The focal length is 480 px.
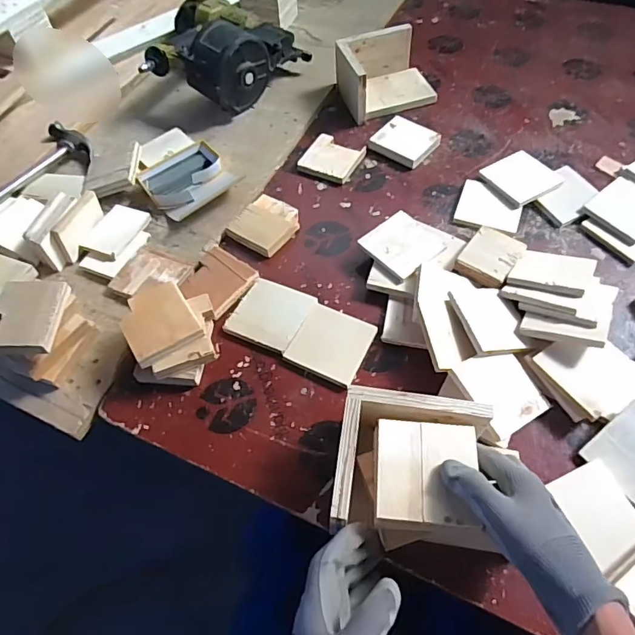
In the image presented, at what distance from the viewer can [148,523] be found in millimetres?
1210

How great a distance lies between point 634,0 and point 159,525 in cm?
239.5

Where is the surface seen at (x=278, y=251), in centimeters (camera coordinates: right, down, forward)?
(-5.6, -9.5, 69.0)

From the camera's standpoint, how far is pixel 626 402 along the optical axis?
531 millimetres

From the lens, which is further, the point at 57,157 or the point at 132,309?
the point at 57,157

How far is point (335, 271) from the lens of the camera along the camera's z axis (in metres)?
0.669

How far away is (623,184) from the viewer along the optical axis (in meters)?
0.705

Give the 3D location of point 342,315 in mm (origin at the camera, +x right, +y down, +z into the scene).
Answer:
(33, -3, 624)

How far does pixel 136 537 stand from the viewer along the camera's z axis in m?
1.190

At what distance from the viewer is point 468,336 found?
0.557 m

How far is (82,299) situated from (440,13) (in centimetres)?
93.1

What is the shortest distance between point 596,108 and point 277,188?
56.5cm

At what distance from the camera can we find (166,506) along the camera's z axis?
1.235m

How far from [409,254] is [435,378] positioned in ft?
0.567

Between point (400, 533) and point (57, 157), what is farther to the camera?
point (57, 157)

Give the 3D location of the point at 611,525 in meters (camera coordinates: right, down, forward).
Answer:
(0.294, 0.208, 0.478)

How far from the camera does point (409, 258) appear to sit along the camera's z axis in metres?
0.637

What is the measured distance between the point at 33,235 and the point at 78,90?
38.9cm

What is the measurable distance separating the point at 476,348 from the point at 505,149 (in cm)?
40.9

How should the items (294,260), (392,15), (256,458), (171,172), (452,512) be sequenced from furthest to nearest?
(392,15) > (171,172) > (294,260) > (256,458) > (452,512)

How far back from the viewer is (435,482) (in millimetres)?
425

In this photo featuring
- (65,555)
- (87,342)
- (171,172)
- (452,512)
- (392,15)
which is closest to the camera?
(452,512)

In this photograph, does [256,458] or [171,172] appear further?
[171,172]
